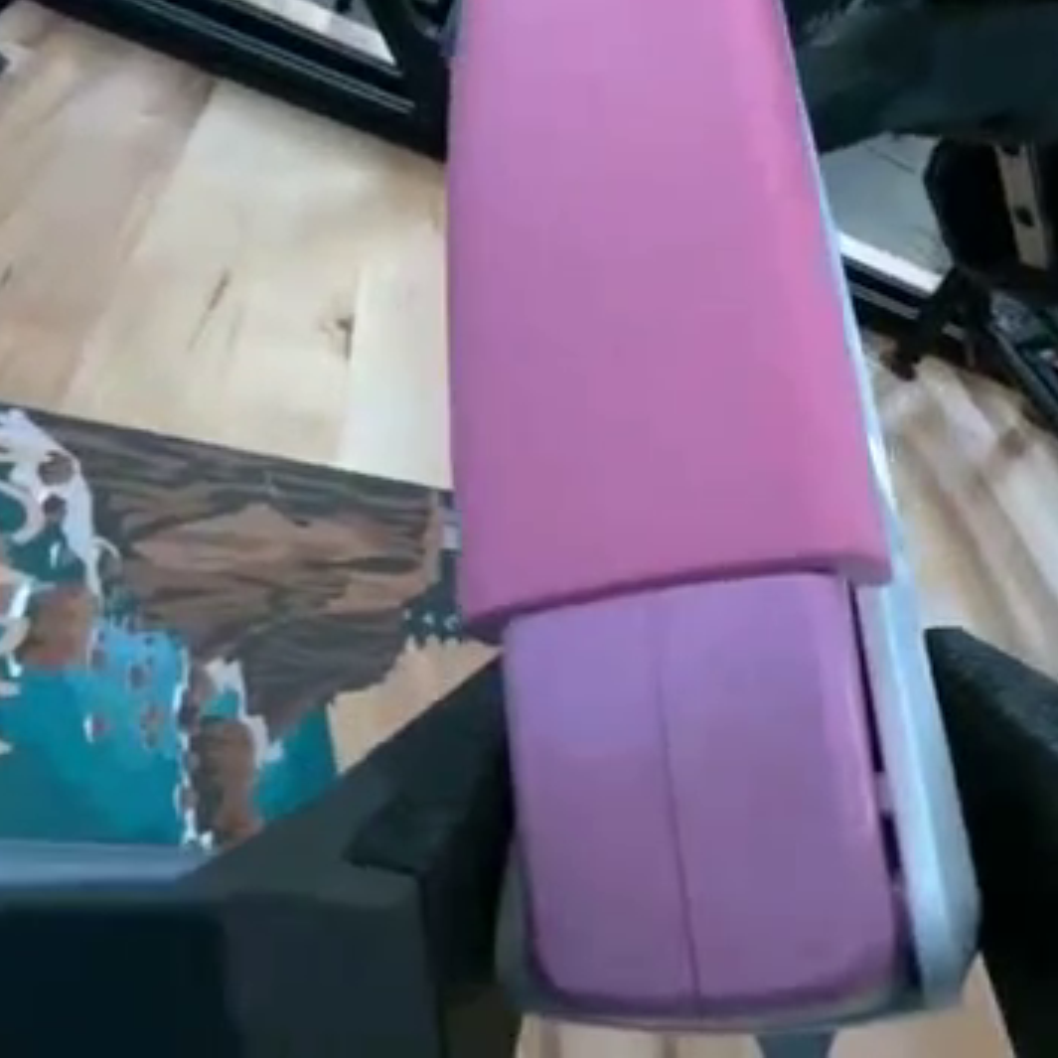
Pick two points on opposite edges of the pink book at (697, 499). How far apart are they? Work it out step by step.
Real size: about 3.4 cm
Edges: (459, 527), (885, 478)
Apparent size = sqrt((885 - 459)^2 + (527 - 478)^2) = 429 px
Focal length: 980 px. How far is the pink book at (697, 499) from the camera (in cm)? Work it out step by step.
Depth = focal length * real size / apparent size = 980 * 3.4 / 429 = 7.8 cm
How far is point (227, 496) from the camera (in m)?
0.318
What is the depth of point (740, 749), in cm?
6.9
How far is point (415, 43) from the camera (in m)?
0.531
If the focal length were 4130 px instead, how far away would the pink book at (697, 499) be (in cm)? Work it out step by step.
Depth = focal length * real size / apparent size = 4130 * 3.4 / 429 = 32.7 cm
